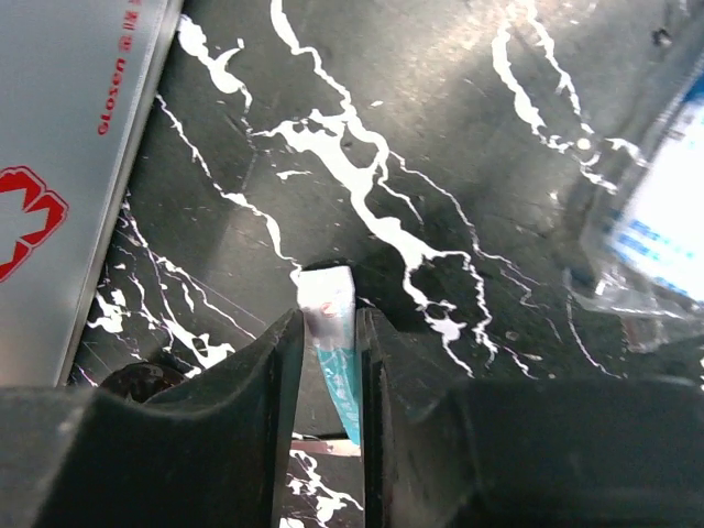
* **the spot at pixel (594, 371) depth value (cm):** 14
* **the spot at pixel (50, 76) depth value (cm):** 10
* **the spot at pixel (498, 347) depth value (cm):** 14
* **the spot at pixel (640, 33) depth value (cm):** 10
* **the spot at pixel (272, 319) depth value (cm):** 16
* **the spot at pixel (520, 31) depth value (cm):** 11
